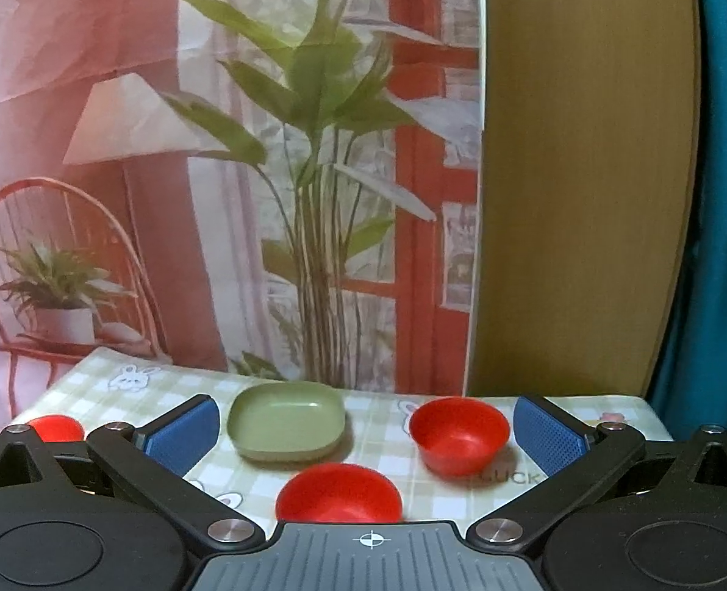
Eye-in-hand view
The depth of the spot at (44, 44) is 49 cm.
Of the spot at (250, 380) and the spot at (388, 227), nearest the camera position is the spot at (388, 227).
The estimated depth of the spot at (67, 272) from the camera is 68 cm.
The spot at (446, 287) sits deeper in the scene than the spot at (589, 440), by 52 cm.
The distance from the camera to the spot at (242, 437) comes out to 54 cm.
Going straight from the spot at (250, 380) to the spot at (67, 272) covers 38 cm.
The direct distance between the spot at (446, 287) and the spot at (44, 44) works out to 72 cm.
